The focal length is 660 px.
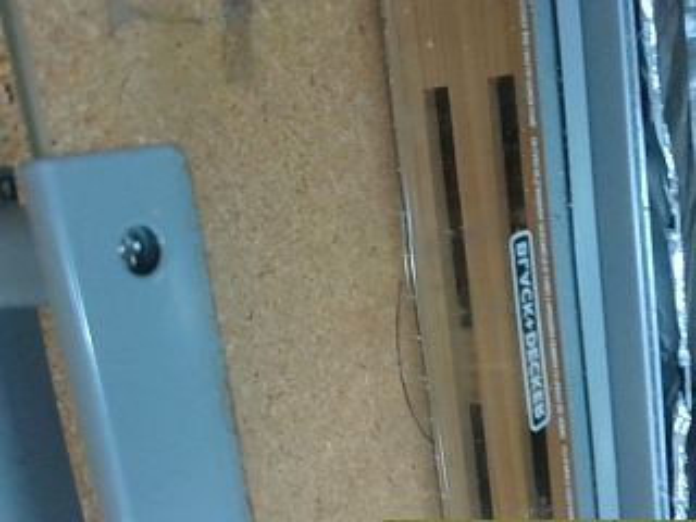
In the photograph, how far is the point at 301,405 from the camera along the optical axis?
8.25 inches

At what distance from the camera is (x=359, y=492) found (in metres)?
0.23

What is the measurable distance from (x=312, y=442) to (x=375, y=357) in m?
0.04

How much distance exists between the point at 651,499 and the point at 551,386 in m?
0.07

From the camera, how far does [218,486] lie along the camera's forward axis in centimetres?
10.1

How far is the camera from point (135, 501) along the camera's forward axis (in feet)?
0.30

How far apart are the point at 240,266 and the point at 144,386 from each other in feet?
0.33

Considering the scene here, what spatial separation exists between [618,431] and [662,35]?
17.3 cm

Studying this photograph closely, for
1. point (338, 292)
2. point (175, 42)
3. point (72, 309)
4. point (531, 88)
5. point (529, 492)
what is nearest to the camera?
point (72, 309)

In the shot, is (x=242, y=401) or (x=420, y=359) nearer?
(x=242, y=401)

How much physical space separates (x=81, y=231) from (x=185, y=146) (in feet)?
0.31

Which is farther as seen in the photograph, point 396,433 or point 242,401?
point 396,433

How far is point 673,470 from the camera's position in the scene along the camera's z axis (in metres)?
0.23

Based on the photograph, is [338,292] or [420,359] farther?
[420,359]

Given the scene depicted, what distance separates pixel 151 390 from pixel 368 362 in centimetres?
15.0

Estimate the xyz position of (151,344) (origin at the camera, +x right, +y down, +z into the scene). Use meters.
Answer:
(-0.029, 0.012, 0.092)

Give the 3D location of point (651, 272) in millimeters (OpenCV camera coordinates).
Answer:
(96, 5, 220)

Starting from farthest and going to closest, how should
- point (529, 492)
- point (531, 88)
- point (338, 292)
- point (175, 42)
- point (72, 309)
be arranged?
point (529, 492), point (338, 292), point (531, 88), point (175, 42), point (72, 309)

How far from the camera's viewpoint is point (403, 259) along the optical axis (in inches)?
9.98

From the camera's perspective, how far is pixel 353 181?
0.23 m

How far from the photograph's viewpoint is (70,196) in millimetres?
84

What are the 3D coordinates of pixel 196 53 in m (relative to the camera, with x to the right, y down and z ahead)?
(-0.043, -0.054, 0.177)

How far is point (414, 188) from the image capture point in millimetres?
250
